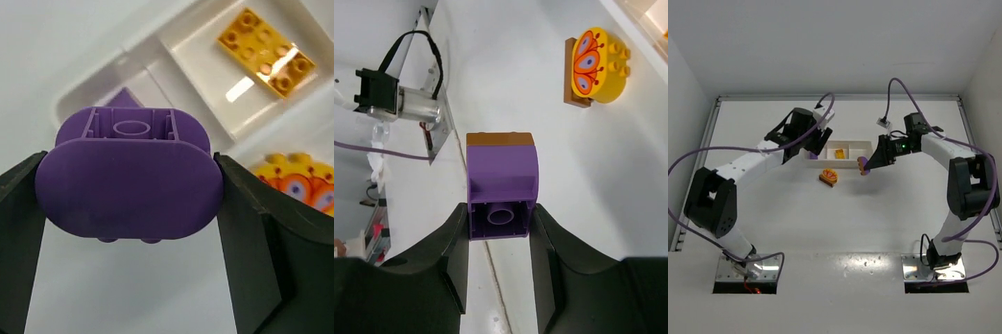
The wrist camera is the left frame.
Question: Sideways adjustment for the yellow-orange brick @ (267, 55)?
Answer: 8.8cm to the right to line up with the yellow-orange brick @ (267, 55).

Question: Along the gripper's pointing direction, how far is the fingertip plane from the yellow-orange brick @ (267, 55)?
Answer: Approx. 11.3cm.

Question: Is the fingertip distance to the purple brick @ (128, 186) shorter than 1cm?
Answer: No

